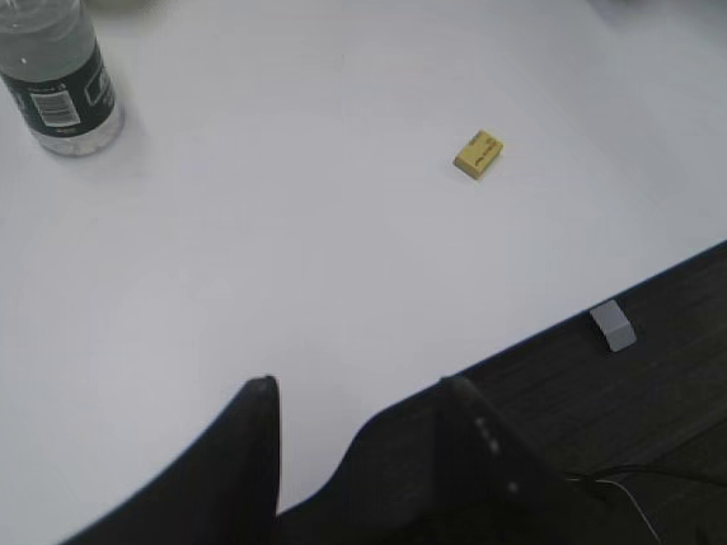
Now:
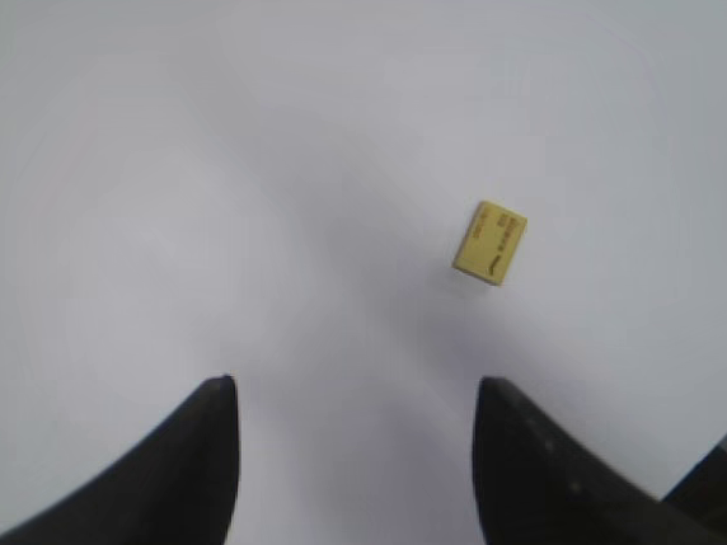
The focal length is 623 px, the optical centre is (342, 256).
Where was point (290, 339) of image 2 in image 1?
[346, 175]
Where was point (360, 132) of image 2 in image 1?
[414, 87]
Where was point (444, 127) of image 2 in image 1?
[464, 97]
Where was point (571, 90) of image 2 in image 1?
[542, 99]
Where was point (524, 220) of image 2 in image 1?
[501, 144]
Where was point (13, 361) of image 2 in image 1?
[179, 142]
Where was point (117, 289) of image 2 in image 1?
[252, 123]
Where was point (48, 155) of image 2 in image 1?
[234, 52]
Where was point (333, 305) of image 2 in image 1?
[377, 165]
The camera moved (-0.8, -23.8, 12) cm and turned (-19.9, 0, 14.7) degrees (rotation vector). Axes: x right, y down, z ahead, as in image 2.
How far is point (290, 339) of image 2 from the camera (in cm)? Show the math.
Same point in image 1: (346, 175)
Lens distortion: small
With the camera's turn undone = (346, 175) rotated by (19.9, 0, -14.7) degrees = (293, -61)
Disparity in y = -61 − 339 = -400 px
Pixels from centre = -61 − 256 = -317 px
Depth = (focal length × move down − pixels from centre × move ahead) / disparity = (623 × (-23.8) − (-317) × 12) / (-400) = (-14827.4 − (-3804)) / (-400) = -11023.4 / (-400) = 27.6 cm
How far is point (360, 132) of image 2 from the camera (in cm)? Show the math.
Same point in image 1: (414, 87)
Lens distortion: small
With the camera's turn undone = (414, 87) rotated by (19.9, 0, -14.7) degrees = (342, -195)
Disparity in y = -195 − 132 = -327 px
Pixels from centre = -195 − 256 = -451 px
Depth = (focal length × move down − pixels from centre × move ahead) / disparity = (623 × (-23.8) − (-451) × 12) / (-327) = (-14827.4 − (-5412)) / (-327) = -9415.4 / (-327) = 28.8 cm
